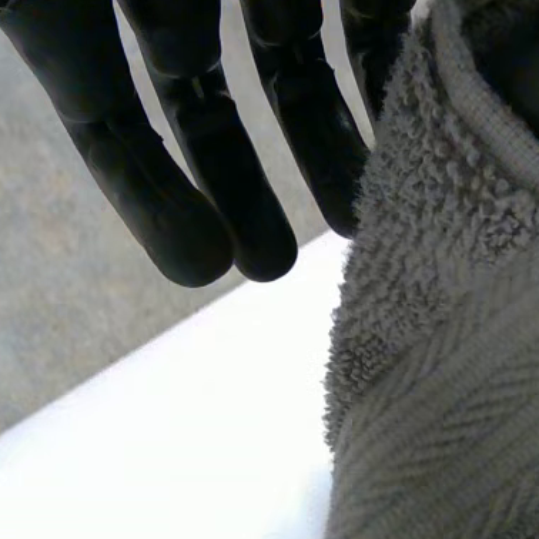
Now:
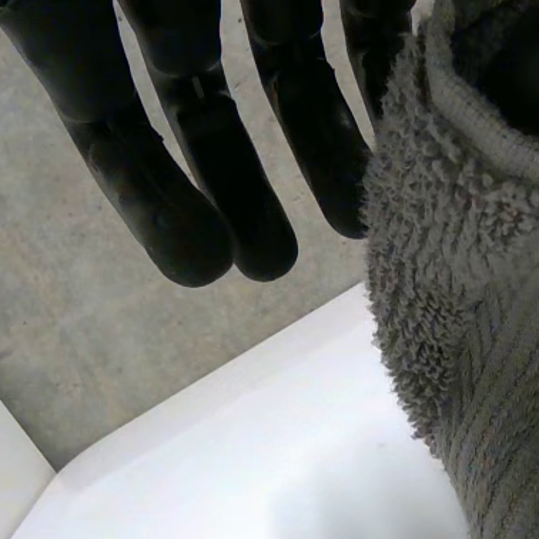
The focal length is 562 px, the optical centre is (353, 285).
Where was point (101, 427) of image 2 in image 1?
out of view
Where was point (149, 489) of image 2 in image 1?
[10, 511]
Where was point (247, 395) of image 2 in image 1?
[122, 404]
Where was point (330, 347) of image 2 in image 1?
[207, 352]
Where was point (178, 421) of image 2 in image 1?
[51, 432]
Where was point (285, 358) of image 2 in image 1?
[164, 363]
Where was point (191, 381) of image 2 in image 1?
[70, 387]
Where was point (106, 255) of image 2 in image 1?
out of view
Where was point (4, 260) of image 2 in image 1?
out of view
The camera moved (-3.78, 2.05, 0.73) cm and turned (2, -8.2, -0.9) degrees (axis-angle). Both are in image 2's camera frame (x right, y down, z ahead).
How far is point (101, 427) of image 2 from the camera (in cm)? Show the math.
In image 1: out of view, so can't triangulate
Estimated depth: about 62.3 cm
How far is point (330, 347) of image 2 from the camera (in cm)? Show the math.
In image 1: (207, 352)
Lens distortion: small
With the camera's turn undone = (207, 352) rotated by (-2, 8.2, 0.9) degrees = (289, 368)
Parallax in x = 289 - 330 = -41 px
Pixels from centre = 289 - 353 = -64 px
Depth = (focal length * move right - pixels from centre * move ahead) / parallax = (562 * (-3.78) - (-64) * 0.73) / (-41) = (-2124.36 - (-46.72)) / (-41) = -2077.64 / (-41) = 50.7 cm
